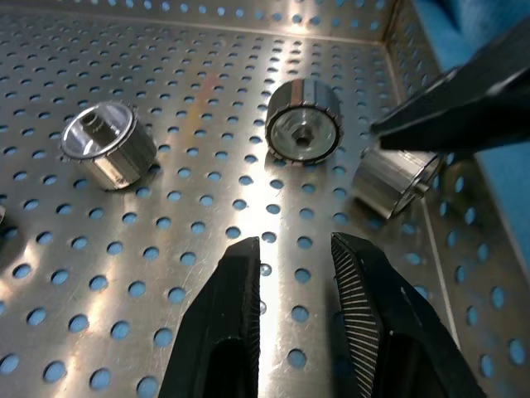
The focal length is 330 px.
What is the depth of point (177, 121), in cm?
19.6
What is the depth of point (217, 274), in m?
0.08
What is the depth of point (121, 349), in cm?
11.4
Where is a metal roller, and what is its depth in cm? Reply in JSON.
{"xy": [304, 132], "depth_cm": 16.7}
